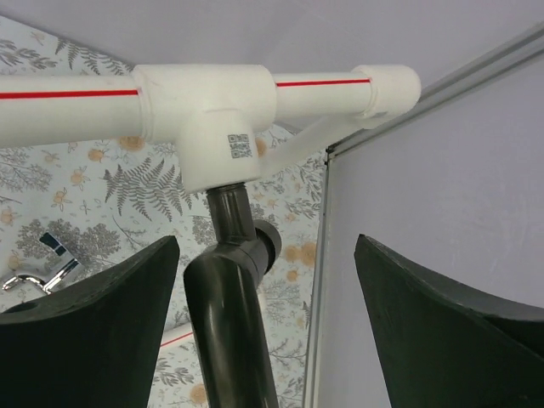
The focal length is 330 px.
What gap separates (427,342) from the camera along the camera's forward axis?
8.5cm

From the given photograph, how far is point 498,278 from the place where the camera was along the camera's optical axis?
39.9 cm

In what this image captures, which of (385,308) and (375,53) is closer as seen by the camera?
(385,308)

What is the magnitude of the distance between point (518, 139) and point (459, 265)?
0.574 feet

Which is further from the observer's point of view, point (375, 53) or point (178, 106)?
point (375, 53)

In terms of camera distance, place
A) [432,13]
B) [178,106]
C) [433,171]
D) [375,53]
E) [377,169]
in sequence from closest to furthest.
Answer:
[178,106] < [432,13] < [375,53] < [433,171] < [377,169]

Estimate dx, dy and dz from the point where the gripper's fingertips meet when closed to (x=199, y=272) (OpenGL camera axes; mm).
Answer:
(-24, -7, 29)

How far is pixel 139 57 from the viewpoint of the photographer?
20.59 inches

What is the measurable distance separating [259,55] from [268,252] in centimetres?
41.0

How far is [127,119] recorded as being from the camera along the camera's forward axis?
5.15 inches

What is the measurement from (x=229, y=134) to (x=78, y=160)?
1.363ft

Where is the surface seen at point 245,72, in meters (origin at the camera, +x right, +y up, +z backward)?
(-0.012, 0.061, -0.152)

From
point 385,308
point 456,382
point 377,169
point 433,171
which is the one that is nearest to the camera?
point 456,382

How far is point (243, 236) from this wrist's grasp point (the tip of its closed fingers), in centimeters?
1.1

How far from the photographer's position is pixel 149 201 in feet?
1.66

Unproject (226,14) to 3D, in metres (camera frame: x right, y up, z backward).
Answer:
(-0.058, 0.249, -0.432)

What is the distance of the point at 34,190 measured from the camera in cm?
43.8

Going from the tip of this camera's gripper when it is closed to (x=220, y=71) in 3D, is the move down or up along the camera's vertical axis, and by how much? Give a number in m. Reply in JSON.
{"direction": "up", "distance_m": 0.076}

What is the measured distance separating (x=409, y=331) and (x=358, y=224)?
0.55 meters

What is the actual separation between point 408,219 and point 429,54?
0.24 meters

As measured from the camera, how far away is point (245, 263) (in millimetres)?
124

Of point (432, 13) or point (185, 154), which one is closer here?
point (185, 154)

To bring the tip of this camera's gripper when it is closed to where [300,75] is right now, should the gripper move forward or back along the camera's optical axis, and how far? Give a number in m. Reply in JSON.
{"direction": "forward", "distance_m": 0.027}

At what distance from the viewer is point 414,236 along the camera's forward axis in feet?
1.69

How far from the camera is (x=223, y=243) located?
14.5 cm

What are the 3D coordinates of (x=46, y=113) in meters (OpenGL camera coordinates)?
(-0.079, 0.032, -0.116)

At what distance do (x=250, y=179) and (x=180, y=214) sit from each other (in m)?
0.40
